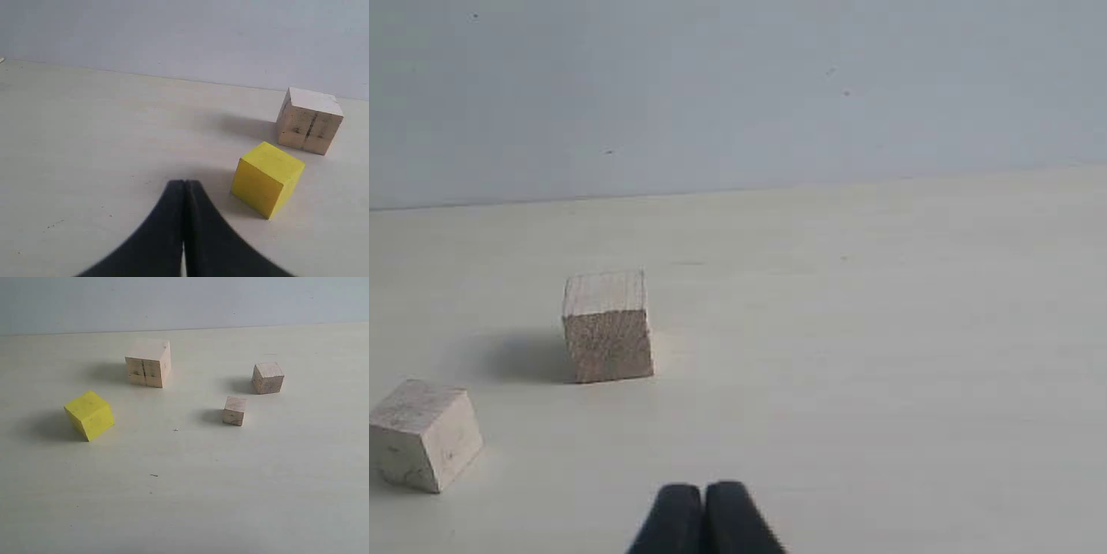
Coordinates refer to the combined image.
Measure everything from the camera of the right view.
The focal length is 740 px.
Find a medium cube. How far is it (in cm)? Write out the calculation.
Location: (607, 326)
Edge pixels: (601, 273), (611, 380)
Size in the image = √((611 − 601)² + (380 − 273)²) = 107 px
Physical size ≈ 6.7 cm
Distance = focal length × physical size ÷ size in the image = 740 × 6.7 ÷ 107 = 46.3 cm
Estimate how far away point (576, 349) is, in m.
0.440
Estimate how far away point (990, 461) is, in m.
0.375
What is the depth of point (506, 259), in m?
0.607
